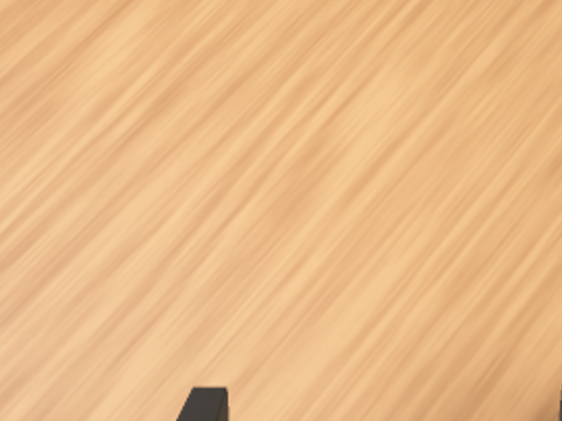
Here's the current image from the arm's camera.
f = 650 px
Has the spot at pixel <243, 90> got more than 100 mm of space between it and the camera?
yes
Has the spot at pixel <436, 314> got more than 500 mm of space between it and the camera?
no
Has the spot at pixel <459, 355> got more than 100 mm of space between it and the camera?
yes
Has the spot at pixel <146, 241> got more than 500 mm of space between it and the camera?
no
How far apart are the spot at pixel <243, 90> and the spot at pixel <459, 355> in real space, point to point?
It's about 14.7 cm.
